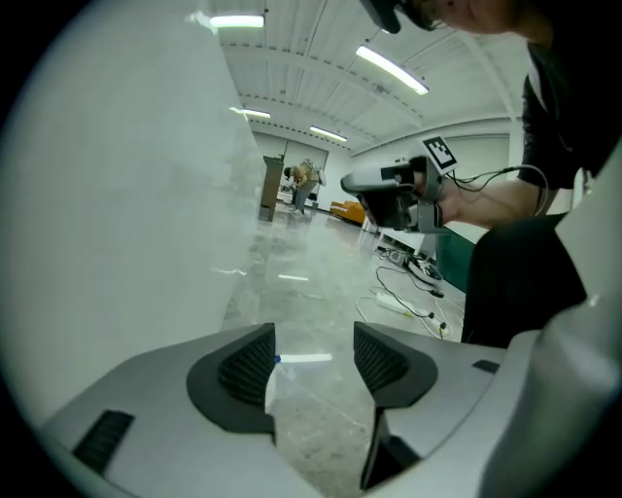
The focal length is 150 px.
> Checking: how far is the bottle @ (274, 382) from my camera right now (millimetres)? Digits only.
276
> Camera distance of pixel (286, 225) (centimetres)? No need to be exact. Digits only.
192
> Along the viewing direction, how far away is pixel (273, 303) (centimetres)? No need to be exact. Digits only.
54
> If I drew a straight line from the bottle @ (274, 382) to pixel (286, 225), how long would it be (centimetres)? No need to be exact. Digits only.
179
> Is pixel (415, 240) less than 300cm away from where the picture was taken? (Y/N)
Y.
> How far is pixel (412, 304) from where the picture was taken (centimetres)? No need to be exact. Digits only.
79
